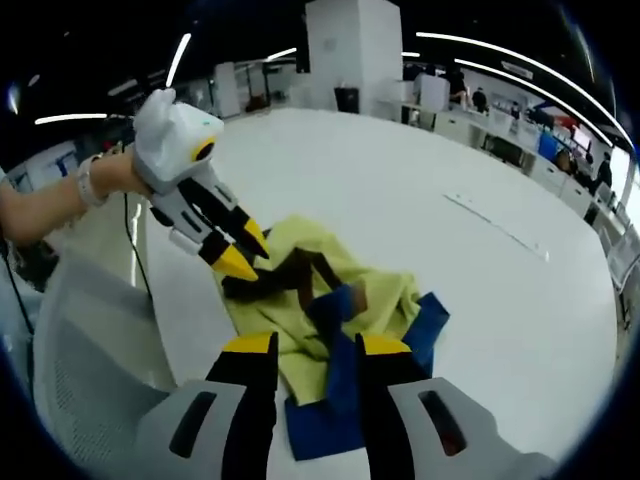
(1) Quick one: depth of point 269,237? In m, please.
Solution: 0.305 m.
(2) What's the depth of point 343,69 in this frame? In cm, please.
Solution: 212.6 cm.
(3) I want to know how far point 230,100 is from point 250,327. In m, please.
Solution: 7.257 m.
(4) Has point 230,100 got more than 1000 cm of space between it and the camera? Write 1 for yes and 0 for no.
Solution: 0
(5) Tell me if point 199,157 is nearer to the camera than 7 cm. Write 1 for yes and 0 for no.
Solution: 0
